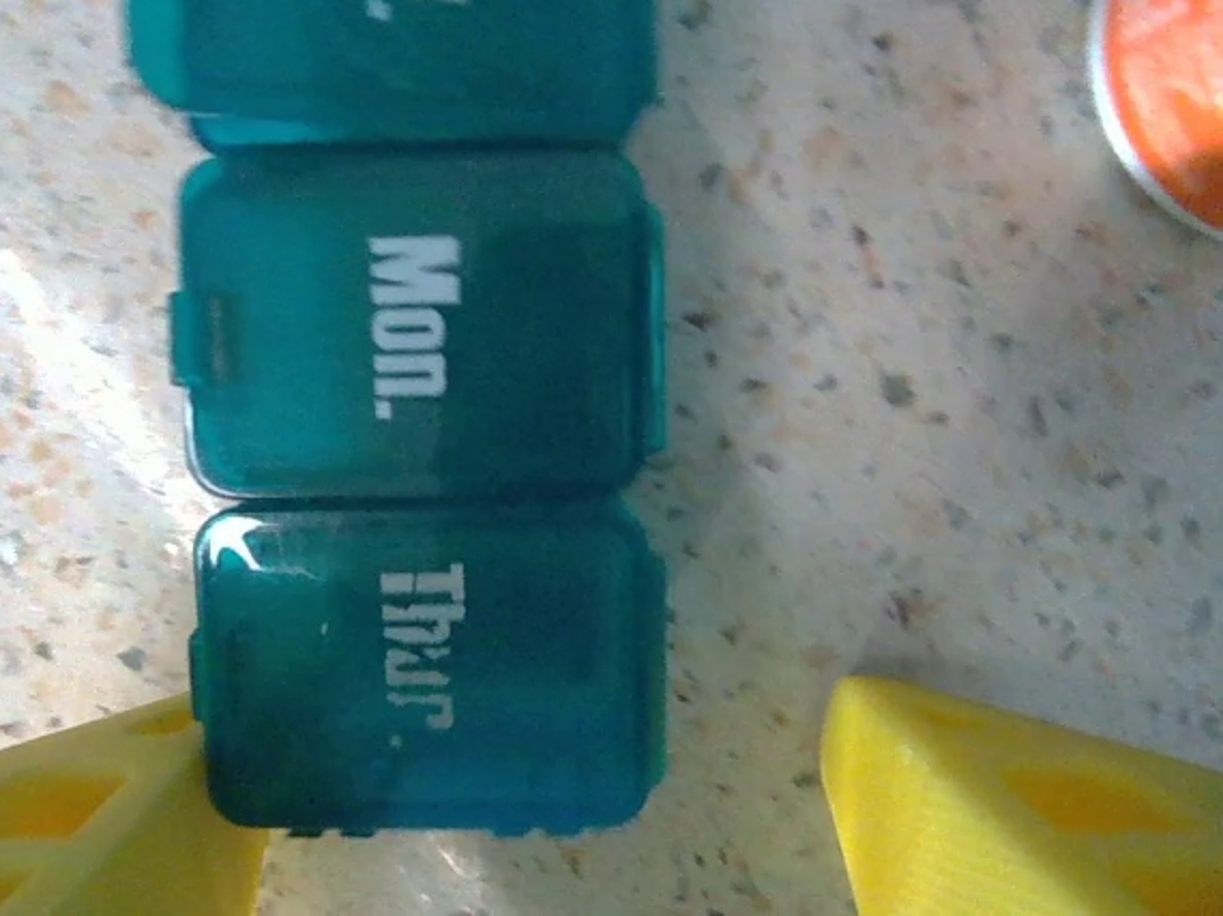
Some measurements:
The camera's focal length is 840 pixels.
- What's the real length of one of the containers, longest dimension, in mm?
- approx. 42 mm
- Tell me the width of one of the containers in the real world. (in mm)
- approx. 28 mm
- Along the viewing direction, how far away is the containers, in mm?
- approx. 71 mm
